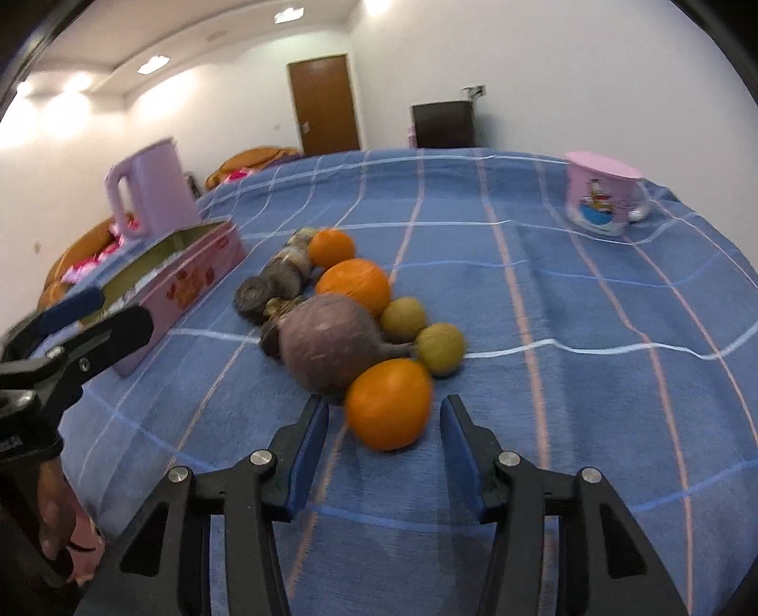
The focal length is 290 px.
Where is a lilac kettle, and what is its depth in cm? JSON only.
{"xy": [164, 206], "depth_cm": 41.0}
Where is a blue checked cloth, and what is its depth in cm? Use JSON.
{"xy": [614, 354], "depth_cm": 12.9}
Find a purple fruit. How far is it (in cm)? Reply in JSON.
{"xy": [330, 339], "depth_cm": 11.5}
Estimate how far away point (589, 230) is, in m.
0.263
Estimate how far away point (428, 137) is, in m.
1.687
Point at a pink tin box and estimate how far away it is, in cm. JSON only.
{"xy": [177, 270], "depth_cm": 21.5}
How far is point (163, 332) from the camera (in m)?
0.207
